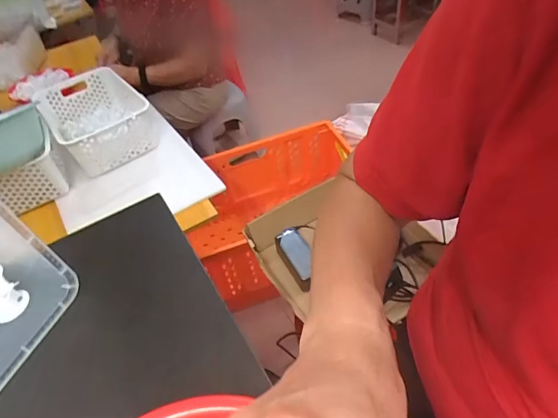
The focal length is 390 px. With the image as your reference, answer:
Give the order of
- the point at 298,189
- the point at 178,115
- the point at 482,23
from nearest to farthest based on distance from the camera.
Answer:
the point at 482,23
the point at 178,115
the point at 298,189

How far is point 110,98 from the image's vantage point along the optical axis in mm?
1051

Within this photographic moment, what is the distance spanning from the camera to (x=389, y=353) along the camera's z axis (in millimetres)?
186

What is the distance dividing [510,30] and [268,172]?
124.7cm

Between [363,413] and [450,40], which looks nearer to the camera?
[363,413]

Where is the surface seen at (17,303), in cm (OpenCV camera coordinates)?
(-24.7, 8.9, 36.3)

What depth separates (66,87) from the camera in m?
1.014

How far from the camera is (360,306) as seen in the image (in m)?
0.215

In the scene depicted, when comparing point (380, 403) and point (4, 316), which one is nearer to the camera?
point (380, 403)

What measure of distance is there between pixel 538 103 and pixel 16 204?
2.999 feet

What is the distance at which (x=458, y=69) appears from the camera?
21.8cm

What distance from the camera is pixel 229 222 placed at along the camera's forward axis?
1466 mm

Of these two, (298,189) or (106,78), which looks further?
(298,189)

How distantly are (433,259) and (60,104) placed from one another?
986 mm

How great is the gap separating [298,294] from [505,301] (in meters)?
0.574

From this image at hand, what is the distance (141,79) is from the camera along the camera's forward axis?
120.5cm

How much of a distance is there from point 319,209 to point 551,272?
688 mm

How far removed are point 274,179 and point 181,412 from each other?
1216 mm

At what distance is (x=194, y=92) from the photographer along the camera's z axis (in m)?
1.325

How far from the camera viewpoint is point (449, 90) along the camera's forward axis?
233 millimetres

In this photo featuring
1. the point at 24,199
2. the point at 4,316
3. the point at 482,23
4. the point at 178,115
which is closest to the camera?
the point at 482,23

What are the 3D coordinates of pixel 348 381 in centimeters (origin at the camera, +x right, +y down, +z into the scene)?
(2.9, 7.2, 16.3)

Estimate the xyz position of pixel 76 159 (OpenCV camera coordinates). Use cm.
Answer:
(-44.7, -10.8, 84.9)
